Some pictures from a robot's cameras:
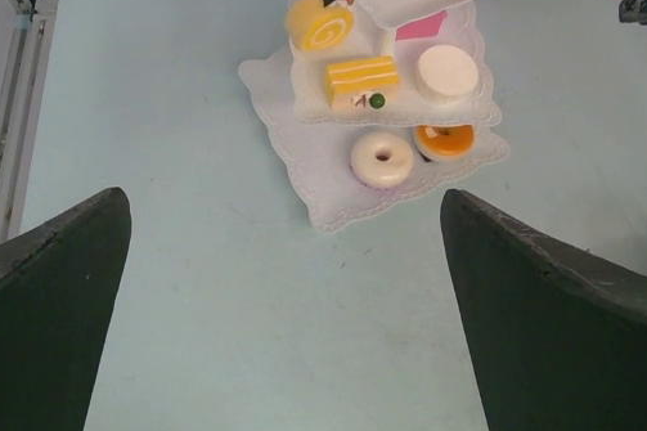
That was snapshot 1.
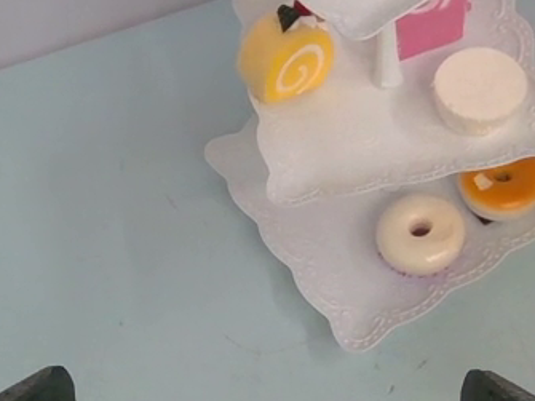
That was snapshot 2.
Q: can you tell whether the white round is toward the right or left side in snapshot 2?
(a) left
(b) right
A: b
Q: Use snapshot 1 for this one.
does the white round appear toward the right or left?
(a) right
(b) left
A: a
